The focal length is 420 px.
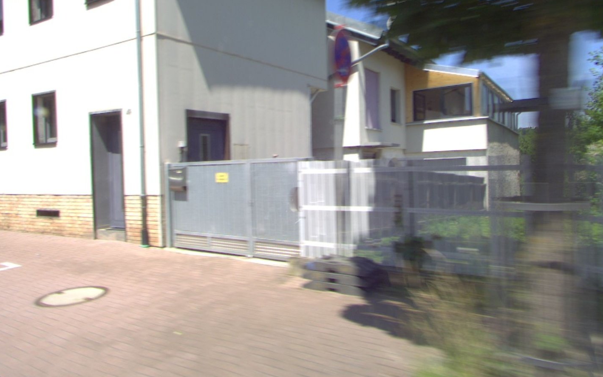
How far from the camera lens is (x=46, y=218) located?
31.0 ft

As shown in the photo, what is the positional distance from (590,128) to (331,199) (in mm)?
3381

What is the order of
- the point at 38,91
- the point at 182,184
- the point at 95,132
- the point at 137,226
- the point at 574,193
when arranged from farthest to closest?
1. the point at 38,91
2. the point at 95,132
3. the point at 137,226
4. the point at 182,184
5. the point at 574,193

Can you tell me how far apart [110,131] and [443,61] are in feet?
25.9

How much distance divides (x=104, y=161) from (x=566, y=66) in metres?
8.73

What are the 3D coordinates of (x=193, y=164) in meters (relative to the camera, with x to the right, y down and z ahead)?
(-1.93, -0.41, 7.41)

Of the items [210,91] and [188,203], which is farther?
[210,91]

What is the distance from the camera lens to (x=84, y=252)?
24.3 feet

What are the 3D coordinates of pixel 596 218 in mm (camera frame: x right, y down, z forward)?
(1285, 125, 1835)

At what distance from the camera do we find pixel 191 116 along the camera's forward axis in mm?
8156

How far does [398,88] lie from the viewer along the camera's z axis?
1525 centimetres

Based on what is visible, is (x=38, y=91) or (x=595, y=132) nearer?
(x=595, y=132)

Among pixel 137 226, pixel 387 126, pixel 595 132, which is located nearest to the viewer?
pixel 595 132

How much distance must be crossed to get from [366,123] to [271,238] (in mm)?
7568

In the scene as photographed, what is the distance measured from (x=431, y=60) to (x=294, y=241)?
159 inches

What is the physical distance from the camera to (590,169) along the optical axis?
6.44 feet

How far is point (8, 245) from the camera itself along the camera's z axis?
27.2ft

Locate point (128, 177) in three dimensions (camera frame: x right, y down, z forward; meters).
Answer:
(-3.37, -0.20, 8.07)

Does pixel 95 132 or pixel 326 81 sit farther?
pixel 326 81

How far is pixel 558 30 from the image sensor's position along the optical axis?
1.93m

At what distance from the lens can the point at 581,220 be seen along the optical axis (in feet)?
6.25

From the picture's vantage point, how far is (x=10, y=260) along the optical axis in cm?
692

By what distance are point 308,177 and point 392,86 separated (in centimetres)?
1045
